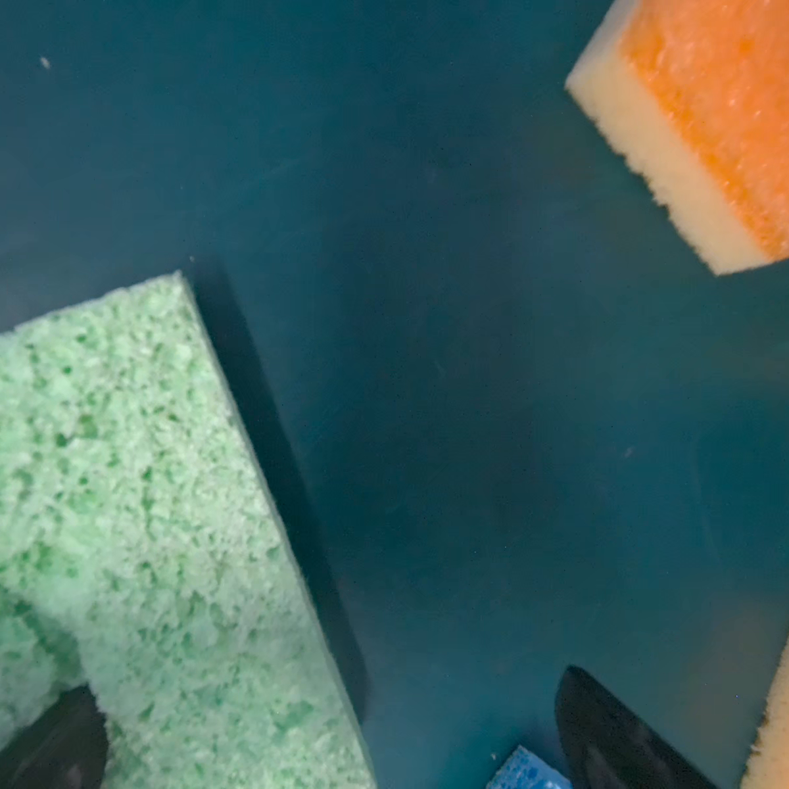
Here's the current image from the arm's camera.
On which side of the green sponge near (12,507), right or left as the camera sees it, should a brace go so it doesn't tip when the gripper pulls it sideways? Right.
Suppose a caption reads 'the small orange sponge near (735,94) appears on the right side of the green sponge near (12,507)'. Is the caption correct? Yes.
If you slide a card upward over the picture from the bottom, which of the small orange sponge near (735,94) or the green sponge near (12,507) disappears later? The small orange sponge.
